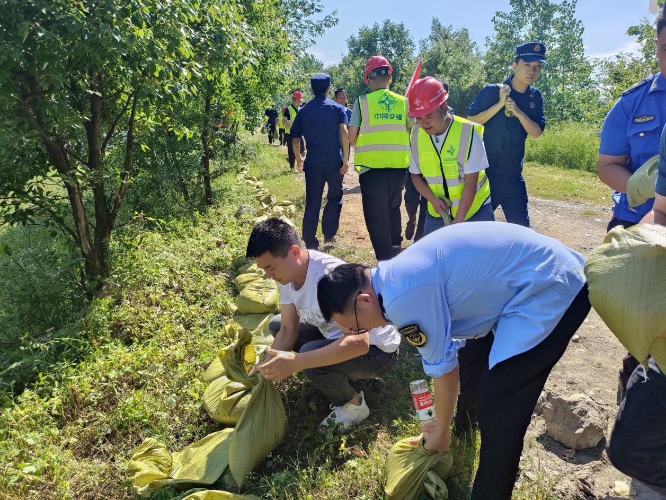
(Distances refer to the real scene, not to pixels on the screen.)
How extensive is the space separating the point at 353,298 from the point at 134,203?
5196 millimetres

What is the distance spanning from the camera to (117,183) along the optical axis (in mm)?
3796

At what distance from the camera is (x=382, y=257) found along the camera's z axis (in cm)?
402

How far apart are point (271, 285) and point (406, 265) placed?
7.11ft

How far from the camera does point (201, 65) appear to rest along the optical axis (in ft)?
12.2

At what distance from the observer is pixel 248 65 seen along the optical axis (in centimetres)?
433

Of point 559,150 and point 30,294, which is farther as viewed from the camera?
point 559,150

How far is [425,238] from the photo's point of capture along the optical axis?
61.6 inches

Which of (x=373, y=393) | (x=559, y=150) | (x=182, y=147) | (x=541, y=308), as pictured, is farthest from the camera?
(x=559, y=150)

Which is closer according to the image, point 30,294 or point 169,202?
point 30,294

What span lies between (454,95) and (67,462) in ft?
96.1

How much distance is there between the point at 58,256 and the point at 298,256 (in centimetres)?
285

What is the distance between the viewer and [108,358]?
290 centimetres

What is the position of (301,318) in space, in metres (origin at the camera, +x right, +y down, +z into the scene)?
(-0.18, 0.39, 2.47)

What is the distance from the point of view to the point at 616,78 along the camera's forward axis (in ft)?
39.6

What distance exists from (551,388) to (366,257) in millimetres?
2335

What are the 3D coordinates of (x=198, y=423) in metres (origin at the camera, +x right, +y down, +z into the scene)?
(-0.76, 0.98, 2.47)

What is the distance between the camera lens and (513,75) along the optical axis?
3.44 meters

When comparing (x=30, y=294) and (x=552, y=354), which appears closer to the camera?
(x=552, y=354)

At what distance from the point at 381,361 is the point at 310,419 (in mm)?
547

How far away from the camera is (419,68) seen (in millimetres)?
3308

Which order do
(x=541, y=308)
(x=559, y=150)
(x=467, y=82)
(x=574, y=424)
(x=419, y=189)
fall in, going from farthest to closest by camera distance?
1. (x=467, y=82)
2. (x=559, y=150)
3. (x=419, y=189)
4. (x=574, y=424)
5. (x=541, y=308)

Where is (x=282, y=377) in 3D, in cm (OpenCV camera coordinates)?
(-23, 58, 199)
